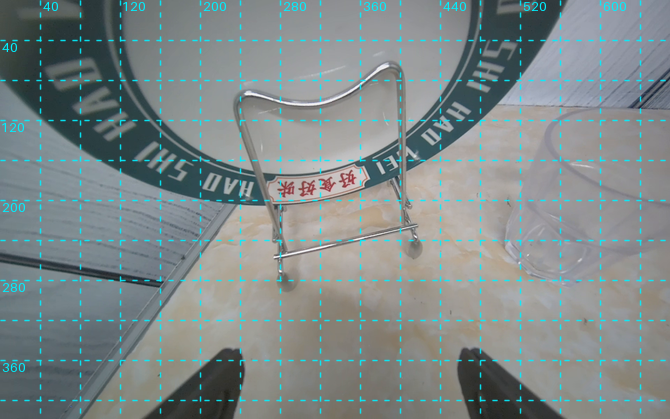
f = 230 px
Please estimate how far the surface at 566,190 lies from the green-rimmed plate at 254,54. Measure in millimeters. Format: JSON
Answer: {"answer_mm": 170}
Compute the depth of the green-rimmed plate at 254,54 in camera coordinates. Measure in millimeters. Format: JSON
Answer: {"answer_mm": 92}
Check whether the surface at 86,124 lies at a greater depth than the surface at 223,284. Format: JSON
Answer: {"answer": false}
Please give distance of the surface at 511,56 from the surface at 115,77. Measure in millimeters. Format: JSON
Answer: {"answer_mm": 157}
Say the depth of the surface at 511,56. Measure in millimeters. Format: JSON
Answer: {"answer_mm": 106}
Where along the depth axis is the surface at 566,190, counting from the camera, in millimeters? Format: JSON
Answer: {"answer_mm": 129}
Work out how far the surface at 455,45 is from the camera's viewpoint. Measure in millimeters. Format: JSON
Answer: {"answer_mm": 105}
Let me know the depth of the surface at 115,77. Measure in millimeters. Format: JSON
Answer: {"answer_mm": 78}
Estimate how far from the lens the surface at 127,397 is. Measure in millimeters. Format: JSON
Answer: {"answer_mm": 158}
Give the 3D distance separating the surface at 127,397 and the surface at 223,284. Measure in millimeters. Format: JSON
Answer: {"answer_mm": 86}
